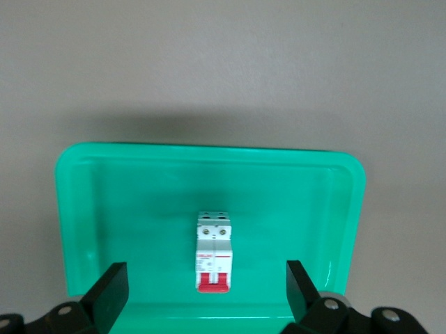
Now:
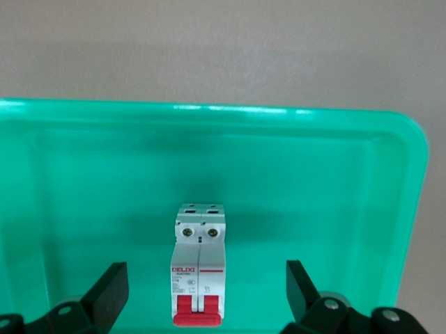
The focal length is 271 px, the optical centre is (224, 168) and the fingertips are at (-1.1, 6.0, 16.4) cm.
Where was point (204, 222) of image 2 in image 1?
[217, 225]
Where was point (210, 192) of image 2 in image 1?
[218, 203]
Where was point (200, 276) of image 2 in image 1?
[215, 260]
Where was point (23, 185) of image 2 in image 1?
[86, 197]
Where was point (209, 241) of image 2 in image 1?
[220, 237]
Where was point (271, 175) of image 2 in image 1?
[262, 191]
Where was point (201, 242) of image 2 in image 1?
[215, 238]
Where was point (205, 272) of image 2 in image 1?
[218, 257]
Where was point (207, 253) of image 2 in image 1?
[219, 245]
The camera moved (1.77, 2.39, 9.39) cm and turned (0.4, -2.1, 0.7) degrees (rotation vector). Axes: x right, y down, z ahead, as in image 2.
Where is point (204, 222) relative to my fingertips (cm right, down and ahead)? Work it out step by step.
In image 1: (217, 225)
Lens distortion: small
Without the rotation = (217, 225) rotated by (-0.4, 2.1, -0.7) degrees = (228, 227)
Parallax in x = 228 − 204 = 24 px
Pixels from centre = 228 − 224 = 4 px
Depth = (focal length × move right − pixels from centre × move ahead) ÷ parallax = (271 × 1.77 − 4 × 9.39) ÷ 24 = (479.67 − 37.56) ÷ 24 = 442.11 ÷ 24 = 18.4 cm
Right of the camera = (x − centre x) × depth ÷ focal length = (204 − 224) × 18.4 ÷ 271 = -1.4 cm
Down from the camera = (y − centre y) × depth ÷ focal length = (222 − 168) × 18.4 ÷ 271 = 3.7 cm
Offset = (right, down, depth) − fingertips = (-1.4, 3.7, 18.4) − (-1.1, 6.0, 16.4) = (-0.3, -2.3, 2.0) cm
Would closing now pinch that exact spot? no
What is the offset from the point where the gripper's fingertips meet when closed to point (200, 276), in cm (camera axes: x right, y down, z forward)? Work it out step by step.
In image 1: (215, 260)
Lens distortion: small
Without the rotation = (215, 260) rotated by (-0.4, 2.1, -0.7) degrees = (226, 262)
Parallax in x = 226 − 200 = 26 px
Pixels from centre = 226 − 224 = 2 px
Depth = (focal length × move right − pixels from centre × move ahead) ÷ parallax = (271 × 1.77 − 2 × 9.39) ÷ 26 = (479.67 − 18.78) ÷ 26 = 460.89 ÷ 26 = 17.7 cm
Right of the camera = (x − centre x) × depth ÷ focal length = (200 − 224) × 17.7 ÷ 271 = -1.6 cm
Down from the camera = (y − centre y) × depth ÷ focal length = (276 − 168) × 17.7 ÷ 271 = 7.1 cm
Offset = (right, down, depth) − fingertips = (-1.6, 7.1, 17.7) − (-1.1, 6.0, 16.4) = (-0.5, 1.1, 1.3) cm
Would closing now pinch that exact spot? maybe
